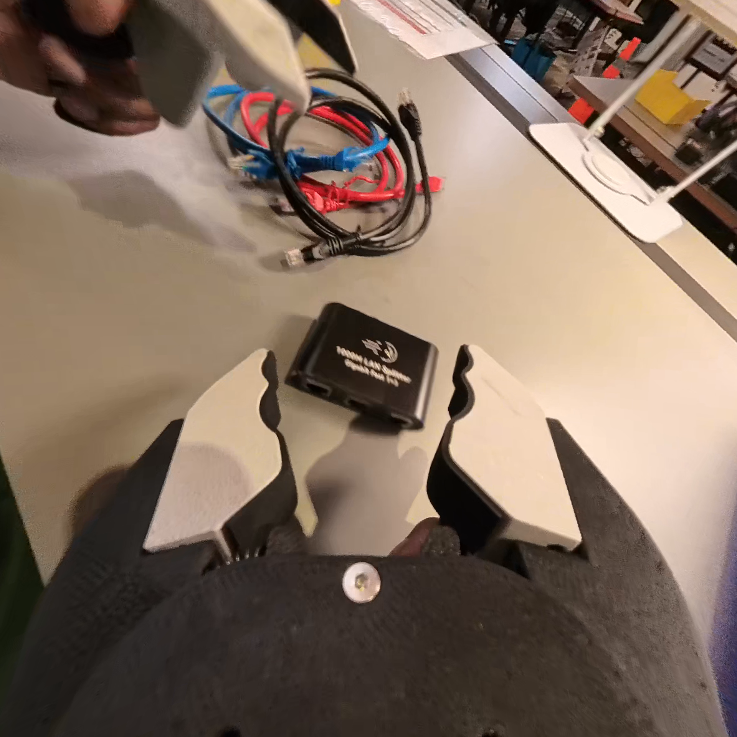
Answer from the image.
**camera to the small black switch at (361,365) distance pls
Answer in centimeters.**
17 cm

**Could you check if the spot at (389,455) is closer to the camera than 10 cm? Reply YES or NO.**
NO

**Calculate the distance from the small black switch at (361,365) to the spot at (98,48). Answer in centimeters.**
18 cm

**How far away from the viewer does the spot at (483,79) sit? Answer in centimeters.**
47 cm

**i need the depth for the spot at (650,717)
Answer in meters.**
0.04 m

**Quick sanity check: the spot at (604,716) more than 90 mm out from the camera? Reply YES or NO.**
NO

